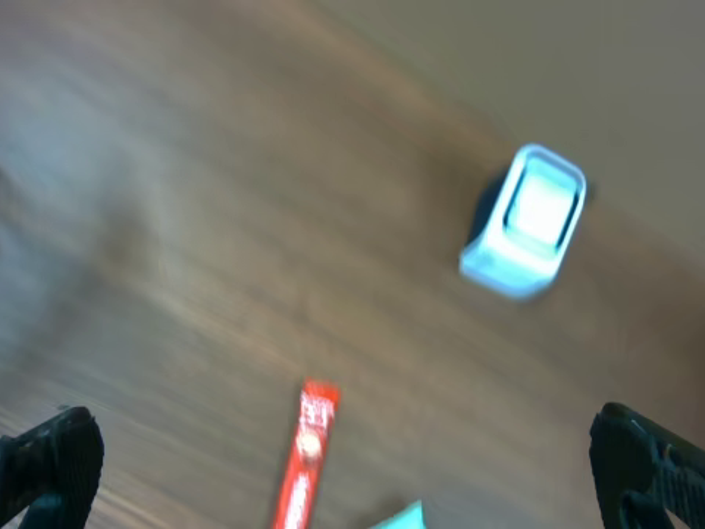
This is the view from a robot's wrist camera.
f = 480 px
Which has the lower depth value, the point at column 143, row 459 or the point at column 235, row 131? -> The point at column 143, row 459
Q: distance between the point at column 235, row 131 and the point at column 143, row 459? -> 12.3 inches
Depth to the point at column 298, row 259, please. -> 18.2 inches
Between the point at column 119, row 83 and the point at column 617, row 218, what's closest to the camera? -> The point at column 119, row 83
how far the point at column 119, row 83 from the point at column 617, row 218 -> 24.0 inches
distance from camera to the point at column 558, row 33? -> 18.2 inches
